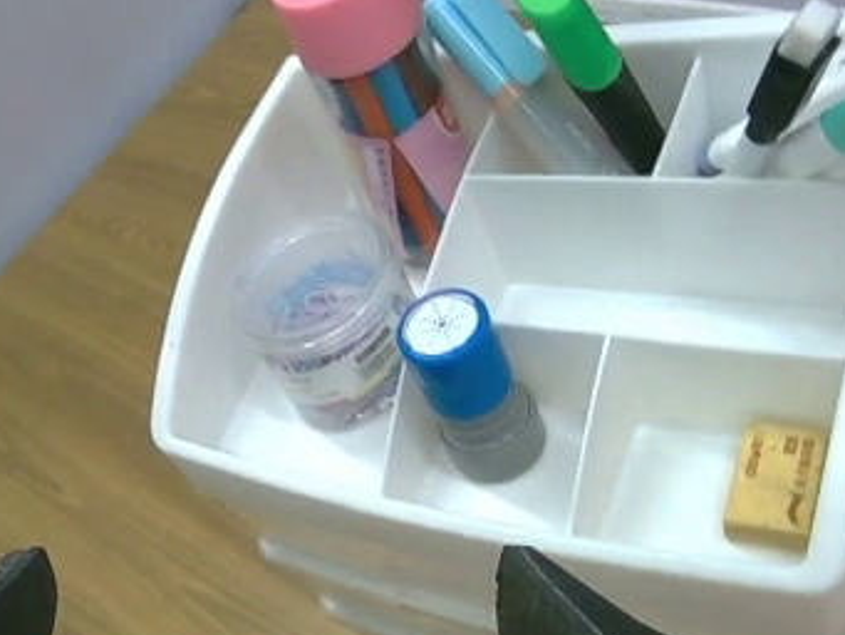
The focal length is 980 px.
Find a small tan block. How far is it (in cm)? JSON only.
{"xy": [776, 484], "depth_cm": 26.5}
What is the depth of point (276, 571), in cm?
59.1
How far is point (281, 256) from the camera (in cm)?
35.3
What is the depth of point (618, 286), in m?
0.330
